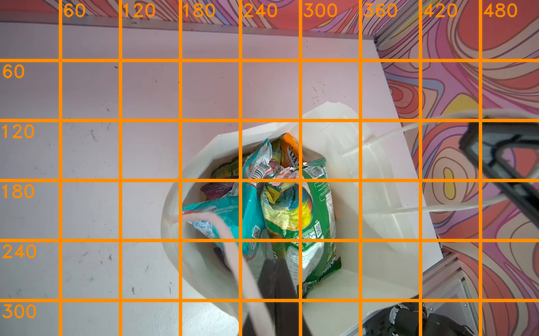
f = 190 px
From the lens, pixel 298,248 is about 20.1 centimeters away.
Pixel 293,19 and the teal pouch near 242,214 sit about 56.1 centimeters from each other.
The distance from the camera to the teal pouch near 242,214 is 19.2 centimeters.
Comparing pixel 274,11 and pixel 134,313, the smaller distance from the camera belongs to pixel 134,313.
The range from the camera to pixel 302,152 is 27.8 centimeters.
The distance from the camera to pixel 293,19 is 53.3 centimeters.
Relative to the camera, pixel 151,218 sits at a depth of 34.1 centimeters.
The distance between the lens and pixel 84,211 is 31.2 centimeters.
